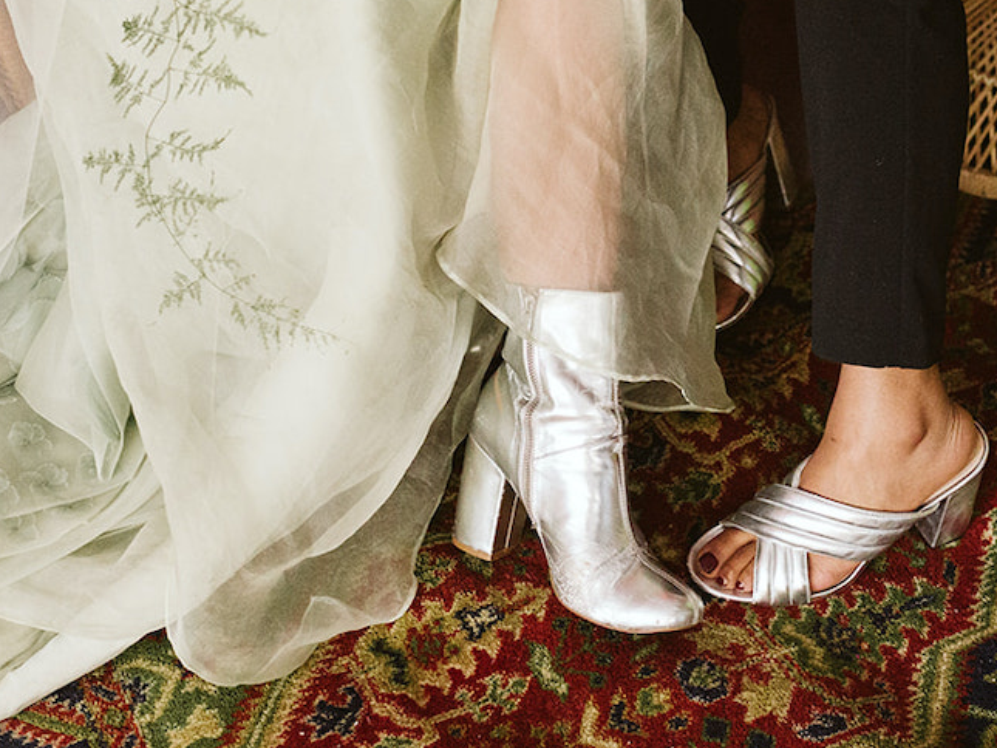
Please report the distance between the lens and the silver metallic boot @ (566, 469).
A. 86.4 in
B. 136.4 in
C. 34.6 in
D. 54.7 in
D
